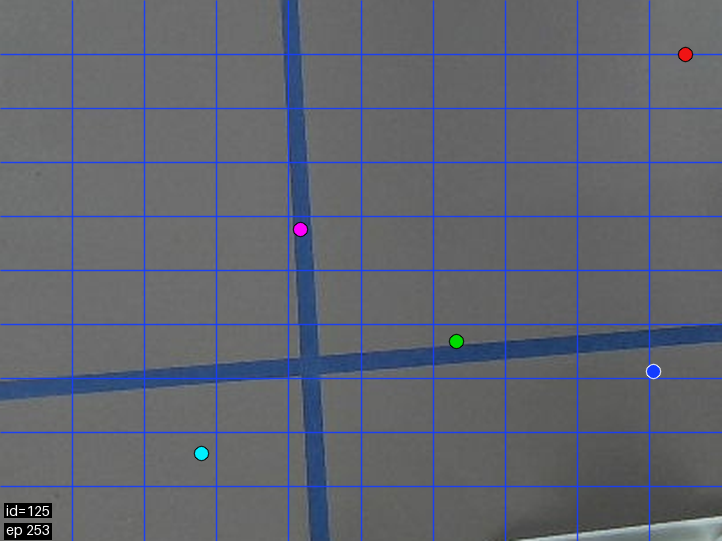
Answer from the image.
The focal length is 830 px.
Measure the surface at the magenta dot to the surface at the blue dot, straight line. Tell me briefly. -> approx 8.3 in
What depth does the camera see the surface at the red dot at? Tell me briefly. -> Looks like 19.2 in.
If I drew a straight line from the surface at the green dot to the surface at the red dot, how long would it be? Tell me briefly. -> Looks like 8.8 in.
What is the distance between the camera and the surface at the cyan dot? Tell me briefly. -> Approximately 17.3 in.
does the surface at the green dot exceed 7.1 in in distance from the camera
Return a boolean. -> true
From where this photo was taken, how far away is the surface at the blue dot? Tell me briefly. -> 17.3 in.
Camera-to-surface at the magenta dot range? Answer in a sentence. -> I'd estimate 18.5 in.
